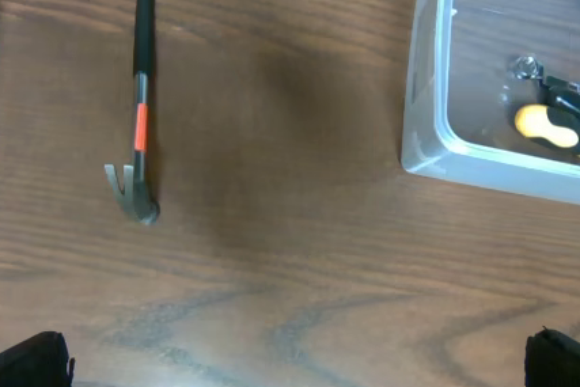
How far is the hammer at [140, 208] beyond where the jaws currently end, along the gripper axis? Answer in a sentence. To be level with the hammer at [140, 208], the gripper must still advance 19.4 centimetres.
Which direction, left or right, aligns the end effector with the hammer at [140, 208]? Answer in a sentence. Relative to the gripper, the hammer at [140, 208] is on the left.
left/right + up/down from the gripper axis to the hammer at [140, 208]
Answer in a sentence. The in-plane displacement from the gripper axis to the hammer at [140, 208] amounts to 11.6 centimetres to the left and 6.7 centimetres down.
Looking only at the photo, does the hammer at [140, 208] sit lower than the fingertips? No.
